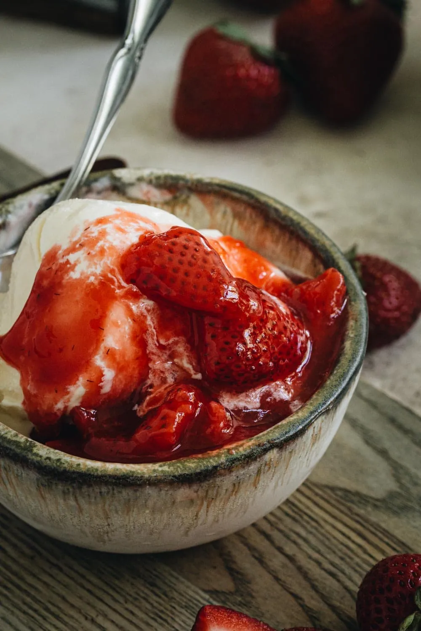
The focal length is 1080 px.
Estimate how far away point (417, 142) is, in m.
0.394
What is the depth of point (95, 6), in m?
0.431
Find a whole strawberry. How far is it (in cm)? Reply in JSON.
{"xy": [227, 86], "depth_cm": 36.6}
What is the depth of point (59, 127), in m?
0.392
